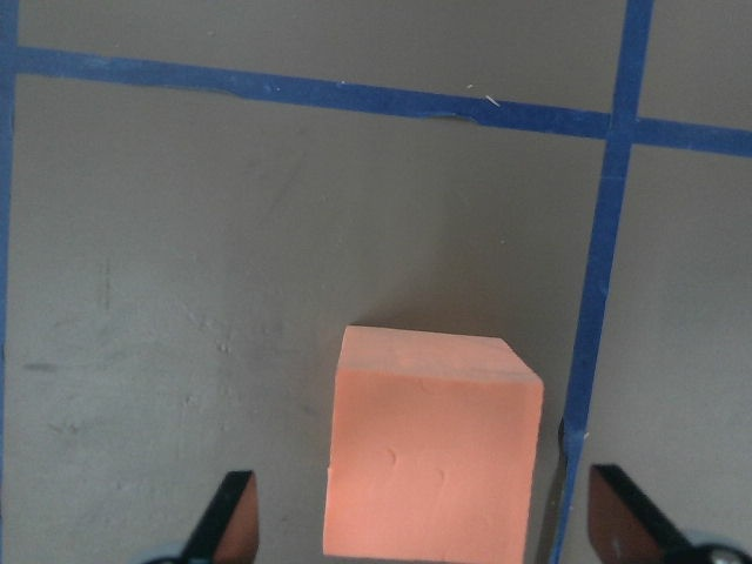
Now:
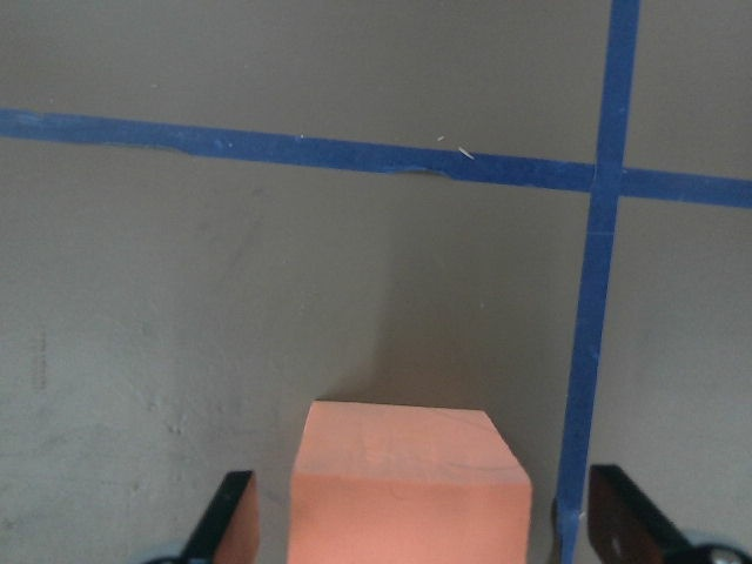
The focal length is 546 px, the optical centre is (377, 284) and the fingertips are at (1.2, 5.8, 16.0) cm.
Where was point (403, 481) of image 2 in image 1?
[432, 378]
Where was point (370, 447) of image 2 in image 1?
[402, 356]
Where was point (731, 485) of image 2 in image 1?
[724, 412]
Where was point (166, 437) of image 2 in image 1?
[215, 355]
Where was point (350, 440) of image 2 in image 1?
[384, 351]
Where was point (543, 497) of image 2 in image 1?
[552, 417]
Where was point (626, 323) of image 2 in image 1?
[634, 262]
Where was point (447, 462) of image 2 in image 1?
[469, 367]
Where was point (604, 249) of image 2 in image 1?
[616, 193]
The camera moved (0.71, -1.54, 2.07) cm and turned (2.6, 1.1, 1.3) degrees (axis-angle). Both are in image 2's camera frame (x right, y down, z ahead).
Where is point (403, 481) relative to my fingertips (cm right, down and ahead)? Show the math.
Match in image 1: (432, 378)
Lens distortion: small
Without the rotation = (432, 378) rotated by (-2.6, -1.1, -1.3) degrees = (424, 402)
Parallax in y = 402 - 481 = -79 px
Pixels from centre = 402 - 284 = 118 px
Depth = (focal length · move down - pixels from centre · move ahead) / parallax = (546 · (-1.54) - 118 · 2.07) / (-79) = (-840.84 - 244.26) / (-79) = -1085.1 / (-79) = 13.7 cm
Right of the camera = (x - centre x) · depth / focal length = (403 - 377) · 13.7 / 546 = 0.7 cm
Down from the camera = (y - centre y) · depth / focal length = (481 - 284) · 13.7 / 546 = 4.9 cm
From the fingertips = (right, down, depth) - fingertips = (0.7, 4.9, 13.7) - (1.2, 5.8, 16.0) = (-0.5, -0.9, -2.3) cm
If I closed now, would that point be between the fingertips? maybe
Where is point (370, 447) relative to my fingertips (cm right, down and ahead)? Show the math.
Match in image 1: (402, 356)
Lens distortion: small
Without the rotation = (402, 356) rotated by (-2.6, -1.1, -1.3) degrees = (394, 381)
Parallax in y = 381 - 447 = -66 px
Pixels from centre = 381 - 284 = 97 px
Depth = (focal length · move down - pixels from centre · move ahead) / parallax = (546 · (-1.54) - 97 · 2.07) / (-66) = (-840.84 - 200.79) / (-66) = -1041.63 / (-66) = 15.8 cm
Right of the camera = (x - centre x) · depth / focal length = (370 - 377) · 15.8 / 546 = -0.2 cm
Down from the camera = (y - centre y) · depth / focal length = (447 - 284) · 15.8 / 546 = 4.7 cm
From the fingertips = (right, down, depth) - fingertips = (-0.2, 4.7, 15.8) - (1.2, 5.8, 16.0) = (-1.4, -1.1, -0.2) cm
If I closed now, would that point be between the fingertips? maybe
